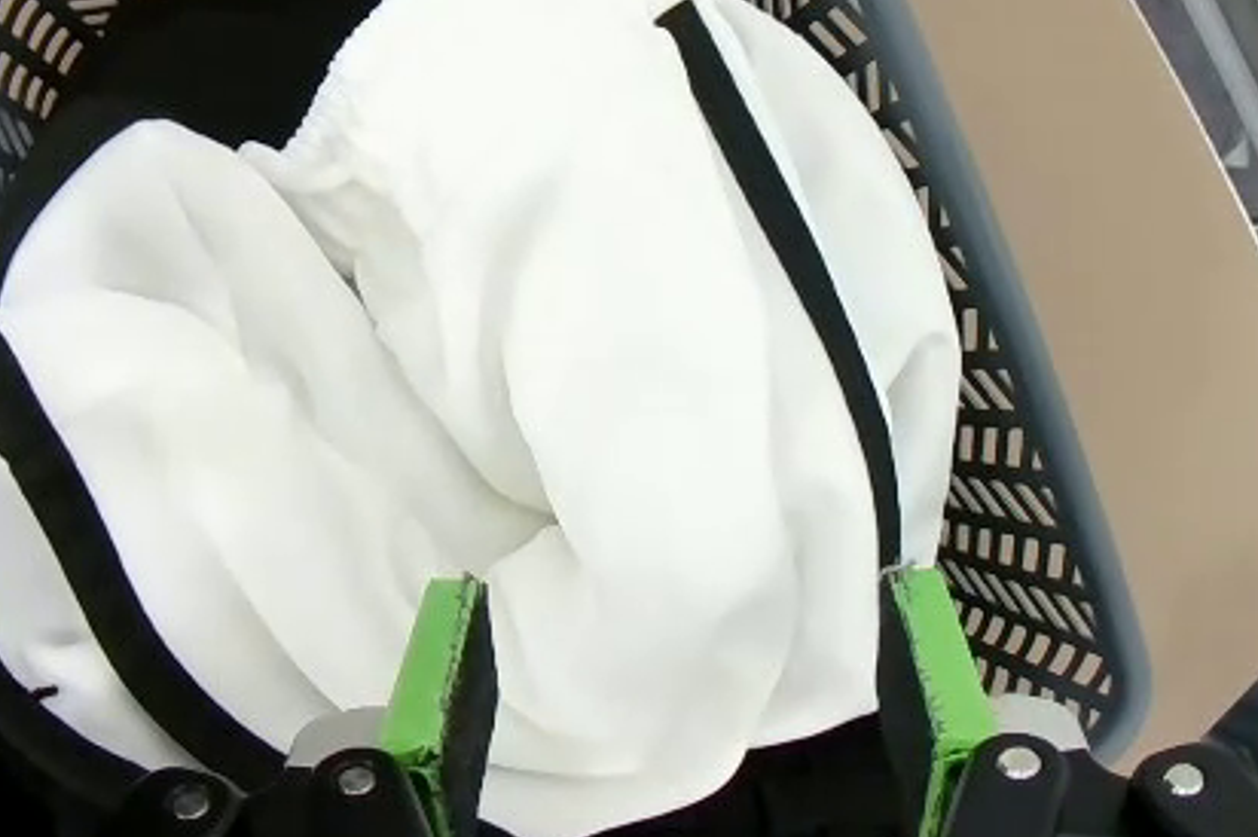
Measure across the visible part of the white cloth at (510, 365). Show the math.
True size ≈ 16.0 cm
Edge pixels: (337, 59), (734, 761)
Size in the image = √((734 - 337)² + (761 - 59)²) = 806 px
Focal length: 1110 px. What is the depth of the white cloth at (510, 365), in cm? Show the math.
Distance = focal length · true size / size in the image = 1110 · 16.0 / 806 = 22.0 cm
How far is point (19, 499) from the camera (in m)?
0.153
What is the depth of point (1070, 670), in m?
0.296
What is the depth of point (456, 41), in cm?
21.6
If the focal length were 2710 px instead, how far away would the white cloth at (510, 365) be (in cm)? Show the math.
Distance = focal length · true size / size in the image = 2710 · 16.0 / 806 = 53.8 cm
